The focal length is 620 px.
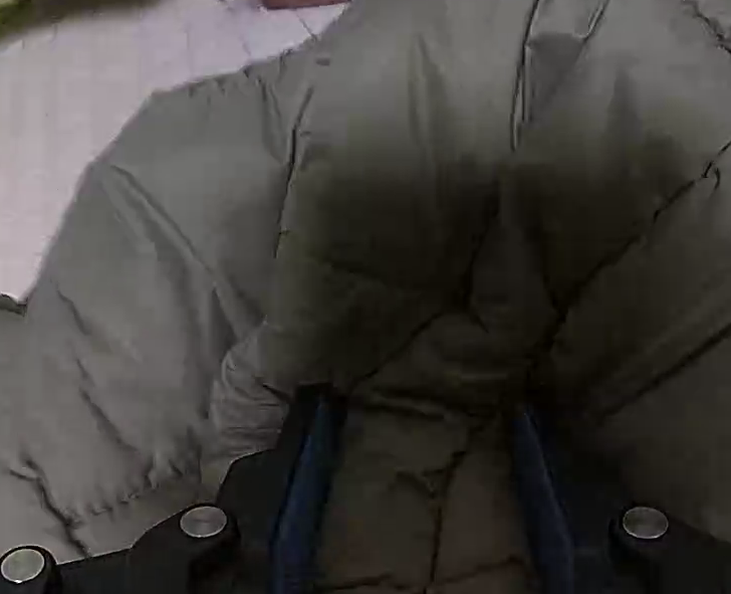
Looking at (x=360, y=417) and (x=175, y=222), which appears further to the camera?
(x=175, y=222)

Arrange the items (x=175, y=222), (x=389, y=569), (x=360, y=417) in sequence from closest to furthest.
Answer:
(x=389, y=569)
(x=360, y=417)
(x=175, y=222)

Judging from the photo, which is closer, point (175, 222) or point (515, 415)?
point (515, 415)

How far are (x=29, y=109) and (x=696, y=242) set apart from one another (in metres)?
0.394

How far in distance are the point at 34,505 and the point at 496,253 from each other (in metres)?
0.125

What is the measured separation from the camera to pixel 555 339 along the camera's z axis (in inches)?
4.73

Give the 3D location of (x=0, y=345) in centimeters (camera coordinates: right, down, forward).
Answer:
(-11.7, 1.8, 17.3)

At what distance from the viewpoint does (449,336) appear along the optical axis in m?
0.123

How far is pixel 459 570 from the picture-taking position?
0.100 m

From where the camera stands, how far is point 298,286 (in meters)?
0.124

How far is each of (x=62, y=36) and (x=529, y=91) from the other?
37.6 centimetres

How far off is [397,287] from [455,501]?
4.3cm

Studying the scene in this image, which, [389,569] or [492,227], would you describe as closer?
[389,569]

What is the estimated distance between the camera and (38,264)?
28.8 centimetres

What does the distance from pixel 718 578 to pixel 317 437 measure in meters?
0.068

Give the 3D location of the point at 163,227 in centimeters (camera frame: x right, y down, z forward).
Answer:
(-4.9, -1.6, 14.4)

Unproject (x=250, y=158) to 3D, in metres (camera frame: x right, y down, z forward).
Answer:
(-0.028, -0.033, 0.144)

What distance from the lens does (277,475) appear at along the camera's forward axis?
3.59 inches

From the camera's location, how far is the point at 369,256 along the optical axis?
0.123 metres

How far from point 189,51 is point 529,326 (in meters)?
0.282

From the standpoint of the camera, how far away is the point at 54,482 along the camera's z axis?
132 millimetres

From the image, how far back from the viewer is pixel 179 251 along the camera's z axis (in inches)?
5.60

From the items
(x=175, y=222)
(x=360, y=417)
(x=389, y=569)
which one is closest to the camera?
(x=389, y=569)
